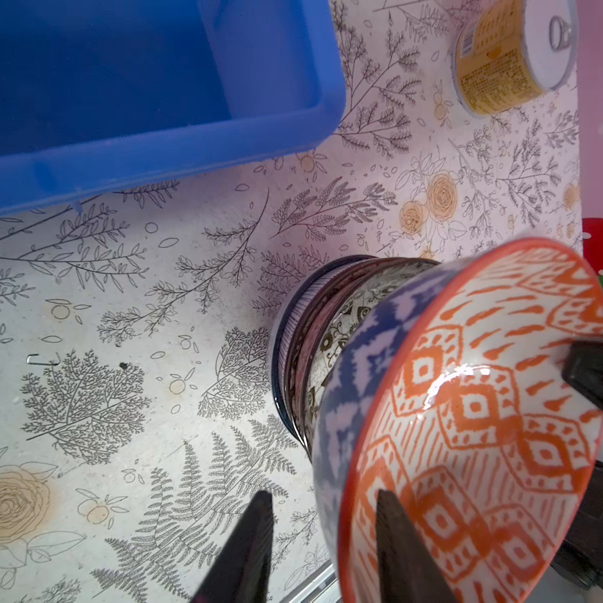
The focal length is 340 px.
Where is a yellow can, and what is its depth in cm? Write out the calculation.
Position in the image: (516, 48)
Endpoints: (454, 57), (575, 57)
Apparent size = 575 − 454 = 121 px
Real size ≈ 9.5 cm
Distance from the camera = focal length × real size / apparent size = 340 × 9.5 / 121 = 26.7 cm
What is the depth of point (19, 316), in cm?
17.1
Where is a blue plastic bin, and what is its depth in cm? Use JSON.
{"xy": [27, 103], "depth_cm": 15.7}
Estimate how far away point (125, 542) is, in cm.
21.2
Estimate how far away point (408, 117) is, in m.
0.275
